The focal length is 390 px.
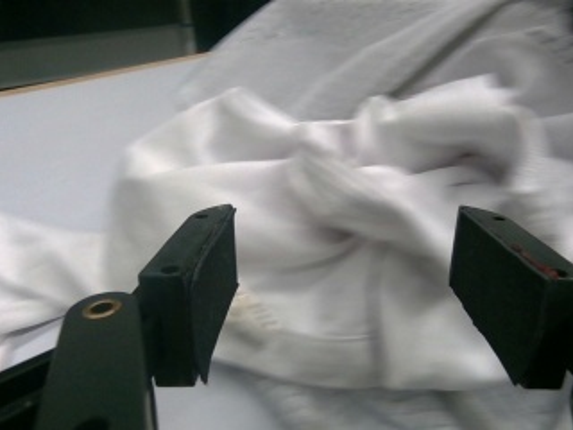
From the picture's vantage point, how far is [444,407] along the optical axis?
0.503 ft

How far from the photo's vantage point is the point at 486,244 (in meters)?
0.08

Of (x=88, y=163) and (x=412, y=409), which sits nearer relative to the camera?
(x=412, y=409)

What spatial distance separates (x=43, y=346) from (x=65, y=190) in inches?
4.80

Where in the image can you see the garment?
(359,180)

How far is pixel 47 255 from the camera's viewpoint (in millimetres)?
218

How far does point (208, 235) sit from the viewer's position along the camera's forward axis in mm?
86

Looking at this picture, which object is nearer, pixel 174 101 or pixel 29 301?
pixel 29 301

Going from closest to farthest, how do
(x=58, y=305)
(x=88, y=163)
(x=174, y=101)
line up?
(x=58, y=305)
(x=88, y=163)
(x=174, y=101)

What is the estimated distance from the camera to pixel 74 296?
197 mm

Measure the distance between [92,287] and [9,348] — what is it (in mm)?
40

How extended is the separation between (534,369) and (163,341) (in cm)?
6.5

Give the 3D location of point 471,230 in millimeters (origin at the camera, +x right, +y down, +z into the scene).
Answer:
(42, 3, 87)

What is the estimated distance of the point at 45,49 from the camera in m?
1.42

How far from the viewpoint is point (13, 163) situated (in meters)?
0.29

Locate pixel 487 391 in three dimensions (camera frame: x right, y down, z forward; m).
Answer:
(0.085, 0.074, 0.158)

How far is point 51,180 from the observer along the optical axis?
273 millimetres

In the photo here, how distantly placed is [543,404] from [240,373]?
128 millimetres
